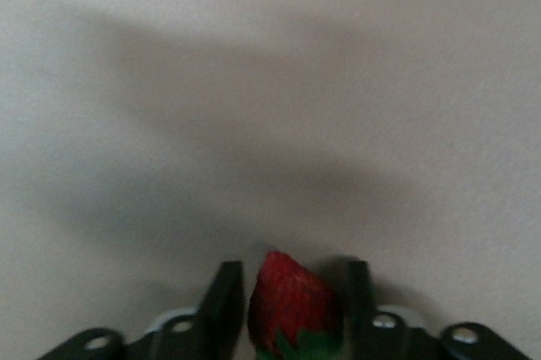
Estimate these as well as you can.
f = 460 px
**Please find the distance between the strawberry and the gripper's fingertips. Tell me briefly.**
About 3.4cm.

